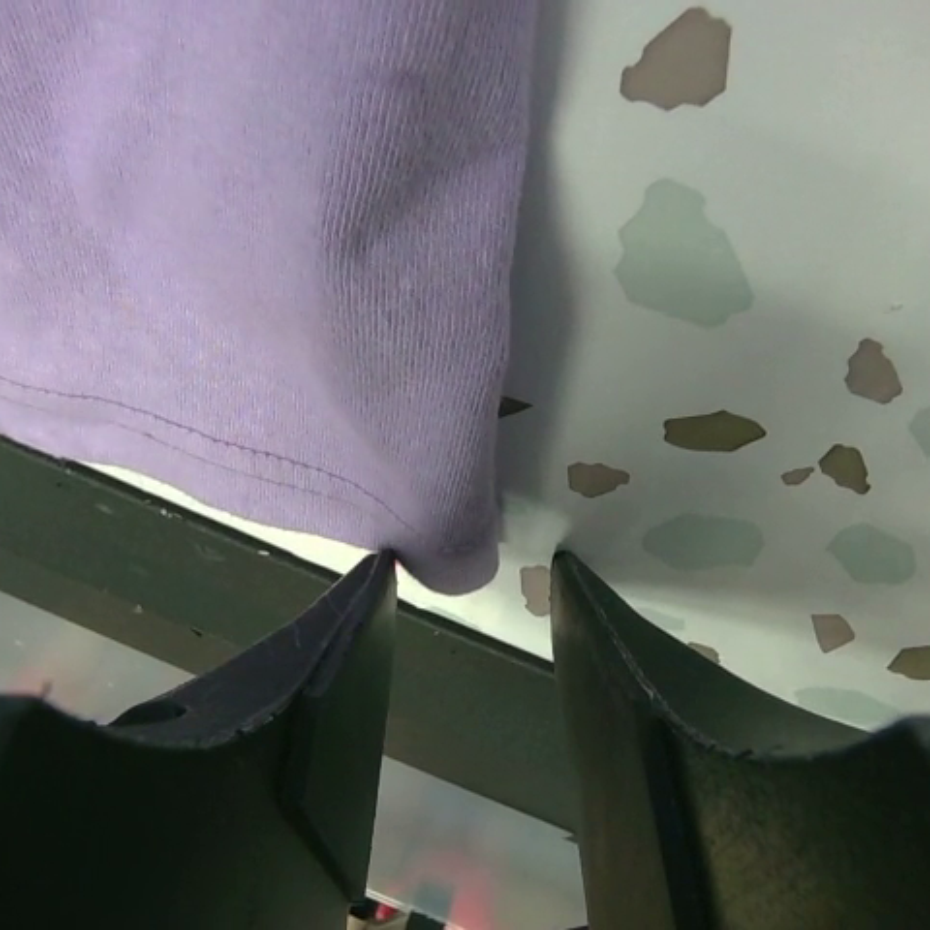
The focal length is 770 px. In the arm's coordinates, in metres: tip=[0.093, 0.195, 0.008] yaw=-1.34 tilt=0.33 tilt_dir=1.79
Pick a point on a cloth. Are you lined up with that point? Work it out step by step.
Cloth: at (185, 243)
Going straight down, the gripper lands at: (471, 568)
Gap right in the image ≈ -0.040 m
Gap up in the image ≈ 0.066 m
Image right, in the arm's axes = (cos(yaw), sin(yaw)) = (cos(-1.34), sin(-1.34)) = (0.229, -0.973)
Image up, in the arm's axes = (-sin(yaw), cos(yaw)) = (0.973, 0.229)
Move = gap right × image right + gap up × image up = -0.040 × (0.229, -0.973) + 0.066 × (0.973, 0.229) = (0.055, 0.054) m
New position = tip + move = (0.093, 0.195) + (0.055, 0.054) = (0.148, 0.249) m
Distance to move = √(0.055² + 0.054²) = 0.077 m
Lined up (within 0.02 m)? 0.077 ≥ 0.02, so no
